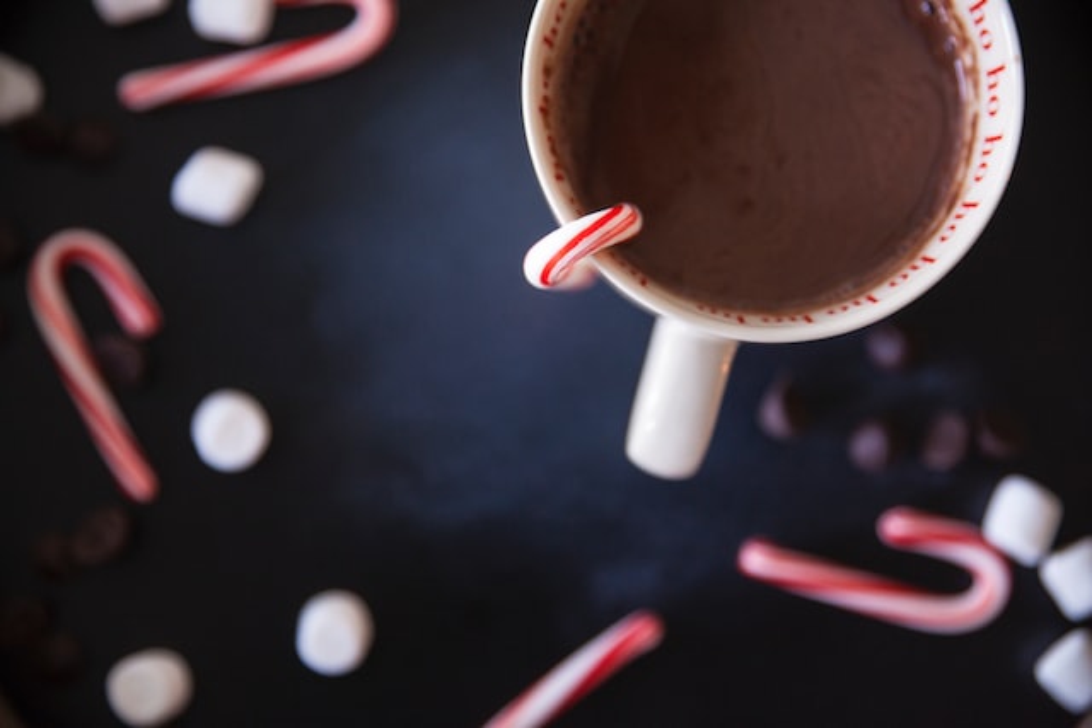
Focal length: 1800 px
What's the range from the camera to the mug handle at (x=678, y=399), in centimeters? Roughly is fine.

It's about 32 cm away.

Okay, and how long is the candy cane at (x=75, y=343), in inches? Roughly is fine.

It measures roughly 2 in.

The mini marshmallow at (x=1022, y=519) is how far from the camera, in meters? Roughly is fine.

The camera is 0.35 m from the mini marshmallow at (x=1022, y=519).

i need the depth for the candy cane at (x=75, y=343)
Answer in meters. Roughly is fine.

It's 0.36 m away.

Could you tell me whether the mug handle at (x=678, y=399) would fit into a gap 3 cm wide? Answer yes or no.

Yes

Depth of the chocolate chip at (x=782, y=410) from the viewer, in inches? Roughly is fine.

The camera is 14 in from the chocolate chip at (x=782, y=410).

